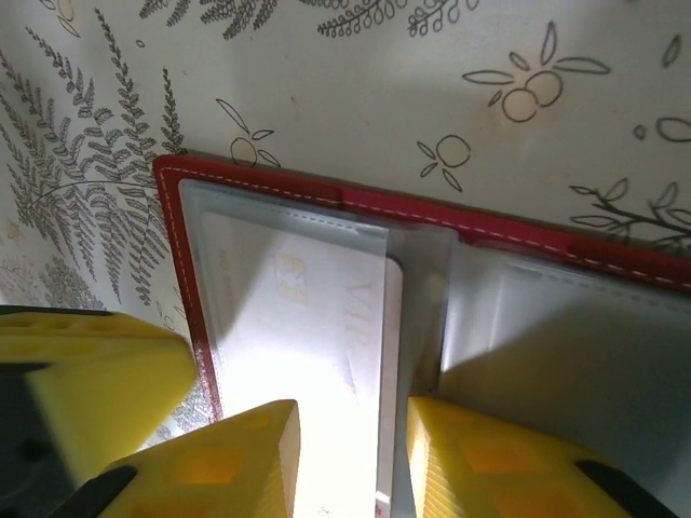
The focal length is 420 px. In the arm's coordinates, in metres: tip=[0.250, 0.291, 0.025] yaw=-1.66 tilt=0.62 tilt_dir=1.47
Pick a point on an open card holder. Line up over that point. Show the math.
Open card holder: at (325, 194)
Where the gripper would land: (375, 395)
Offset right in the image ≈ -0.013 m
Offset up in the image ≈ 0.047 m
Image right, in the arm's axes = (cos(yaw), sin(yaw)) = (cos(-1.66), sin(-1.66)) = (-0.089, -0.996)
Image up, in the arm's axes = (-sin(yaw), cos(yaw)) = (0.996, -0.089)
Move = offset right * image right + offset up * image up = -0.013 * (-0.089, -0.996) + 0.047 * (0.996, -0.089) = (0.048, 0.009) m
Goal = tip + move = (0.250, 0.291) + (0.048, 0.009) = (0.298, 0.300) m
Distance to move = sqrt(0.048^2 + 0.009^2) = 0.049 m
Already lined up (within 0.02 m)? 0.049 >= 0.02, so no
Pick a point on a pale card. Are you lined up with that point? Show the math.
Pale card: at (293, 313)
Where the gripper would land: (375, 395)
Offset right in the image ≈ -0.023 m
Offset up in the image ≈ 0.016 m
Image right, in the arm's axes = (cos(yaw), sin(yaw)) = (cos(-1.66), sin(-1.66)) = (-0.089, -0.996)
Image up, in the arm's axes = (-sin(yaw), cos(yaw)) = (0.996, -0.089)
Move = offset right * image right + offset up * image up = -0.023 * (-0.089, -0.996) + 0.016 * (0.996, -0.089) = (0.018, 0.021) m
Goal = tip + move = (0.250, 0.291) + (0.018, 0.021) = (0.268, 0.312) m
Distance to move = sqrt(0.018^2 + 0.021^2) = 0.028 m
Lined up (within 0.02 m)? 0.028 >= 0.02, so no
